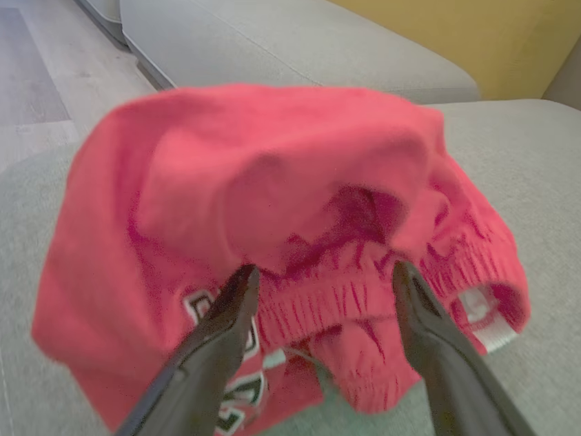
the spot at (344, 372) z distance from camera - 0.129 m
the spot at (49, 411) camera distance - 0.157 m
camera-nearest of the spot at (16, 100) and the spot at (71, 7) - The spot at (16, 100)
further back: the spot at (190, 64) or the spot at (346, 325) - The spot at (190, 64)
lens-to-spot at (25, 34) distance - 1.507 m
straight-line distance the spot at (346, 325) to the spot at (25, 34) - 1.957 m
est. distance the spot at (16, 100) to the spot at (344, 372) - 1.330 m
